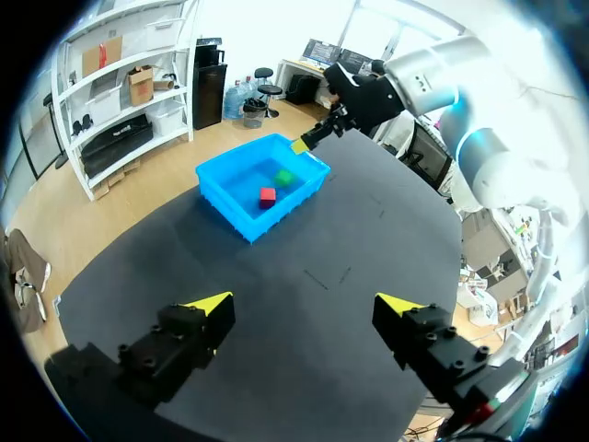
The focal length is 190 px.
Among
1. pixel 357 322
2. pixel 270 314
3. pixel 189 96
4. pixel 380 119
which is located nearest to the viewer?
pixel 380 119

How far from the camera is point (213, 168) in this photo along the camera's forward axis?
0.333 m

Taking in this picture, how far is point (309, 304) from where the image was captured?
0.973ft

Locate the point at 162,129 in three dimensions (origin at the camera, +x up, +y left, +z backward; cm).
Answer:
(80.8, 118.7, -115.9)

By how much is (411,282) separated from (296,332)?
0.936ft

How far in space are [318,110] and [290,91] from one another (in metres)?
0.543

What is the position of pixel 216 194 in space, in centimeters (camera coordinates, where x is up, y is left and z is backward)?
(5.1, 14.4, -29.6)

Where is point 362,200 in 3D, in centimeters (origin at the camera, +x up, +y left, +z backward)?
(6.5, -15.3, -48.7)

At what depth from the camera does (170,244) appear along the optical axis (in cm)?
28.1

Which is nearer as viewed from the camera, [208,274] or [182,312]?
[182,312]

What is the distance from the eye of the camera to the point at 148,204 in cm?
103.2

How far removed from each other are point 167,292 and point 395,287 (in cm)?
42.3

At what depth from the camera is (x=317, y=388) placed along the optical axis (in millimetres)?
215

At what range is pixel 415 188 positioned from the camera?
635 mm

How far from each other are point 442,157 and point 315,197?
3.833 feet

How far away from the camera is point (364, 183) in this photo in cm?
53.7

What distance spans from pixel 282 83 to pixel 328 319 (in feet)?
9.729

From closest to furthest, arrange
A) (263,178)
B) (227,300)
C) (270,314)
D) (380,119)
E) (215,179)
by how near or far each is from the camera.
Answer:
(227,300), (380,119), (270,314), (215,179), (263,178)

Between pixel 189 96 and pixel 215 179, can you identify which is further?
pixel 189 96

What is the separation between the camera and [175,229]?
0.299m

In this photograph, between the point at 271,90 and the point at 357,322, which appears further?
the point at 271,90

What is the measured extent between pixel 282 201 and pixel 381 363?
0.336 m

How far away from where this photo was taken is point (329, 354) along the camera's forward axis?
25.4cm
